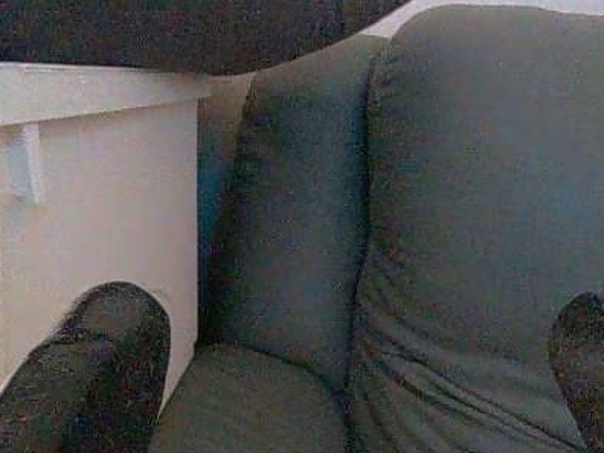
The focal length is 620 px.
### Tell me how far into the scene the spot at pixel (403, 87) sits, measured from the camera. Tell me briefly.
Close to 57.5cm.

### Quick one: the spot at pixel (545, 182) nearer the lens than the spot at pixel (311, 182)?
yes

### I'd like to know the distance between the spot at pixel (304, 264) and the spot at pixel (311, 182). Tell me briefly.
About 8.3cm apart.

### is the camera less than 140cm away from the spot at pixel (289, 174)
yes

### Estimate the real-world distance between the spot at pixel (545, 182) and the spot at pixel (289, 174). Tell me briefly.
24.5cm

